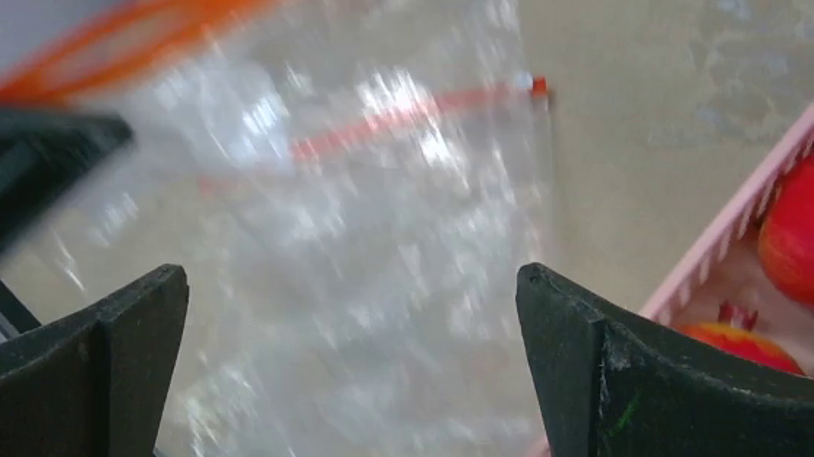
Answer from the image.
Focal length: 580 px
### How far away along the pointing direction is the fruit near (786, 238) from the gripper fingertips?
6.4 centimeters.

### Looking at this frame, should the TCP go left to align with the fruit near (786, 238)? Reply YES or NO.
NO

